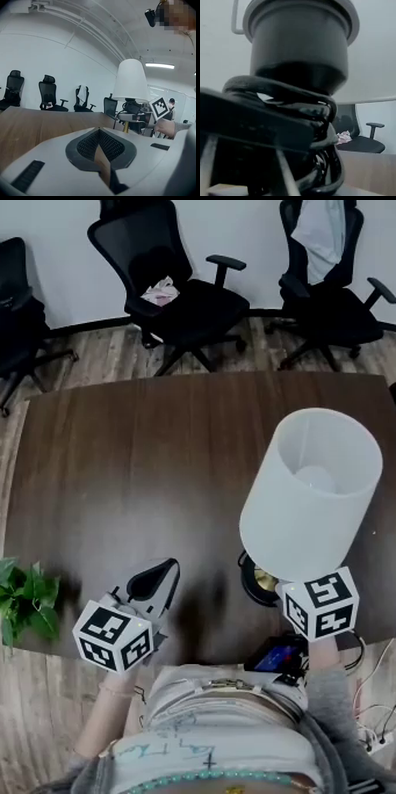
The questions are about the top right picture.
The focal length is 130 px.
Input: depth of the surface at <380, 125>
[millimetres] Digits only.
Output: 1271
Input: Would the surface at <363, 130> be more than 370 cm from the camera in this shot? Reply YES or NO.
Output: NO
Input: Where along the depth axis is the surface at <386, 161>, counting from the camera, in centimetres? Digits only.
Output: 44.0
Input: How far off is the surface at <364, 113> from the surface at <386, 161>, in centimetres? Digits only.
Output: 130.3
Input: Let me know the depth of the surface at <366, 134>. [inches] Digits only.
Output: 63.5
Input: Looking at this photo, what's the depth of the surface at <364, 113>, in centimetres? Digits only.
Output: 163.5
